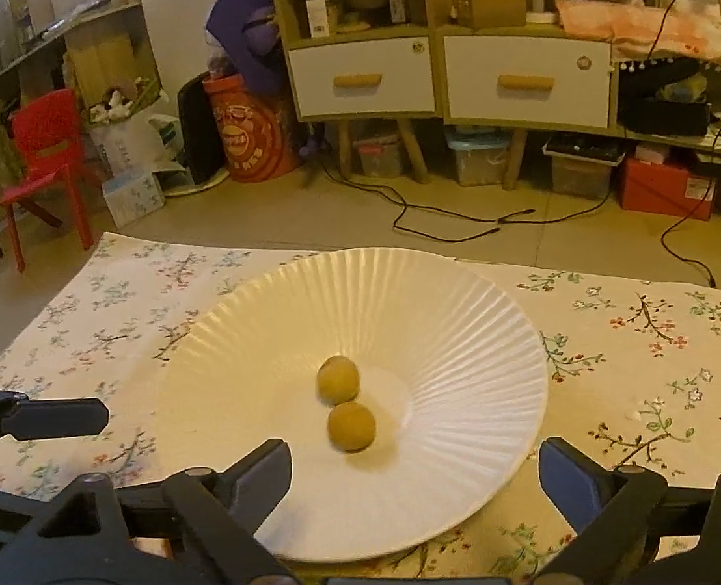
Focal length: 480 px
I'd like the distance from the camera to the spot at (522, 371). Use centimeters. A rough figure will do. The camera depth at the spot at (522, 371) is 23 centimeters.
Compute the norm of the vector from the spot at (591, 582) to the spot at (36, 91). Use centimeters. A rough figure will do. The segment joining the spot at (591, 582) and the spot at (36, 91) has a length of 233 centimeters.
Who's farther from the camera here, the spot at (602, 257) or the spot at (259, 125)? For the spot at (602, 257) versus the spot at (259, 125), the deeper object is the spot at (259, 125).
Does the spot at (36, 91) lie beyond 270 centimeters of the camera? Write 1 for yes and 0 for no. 0
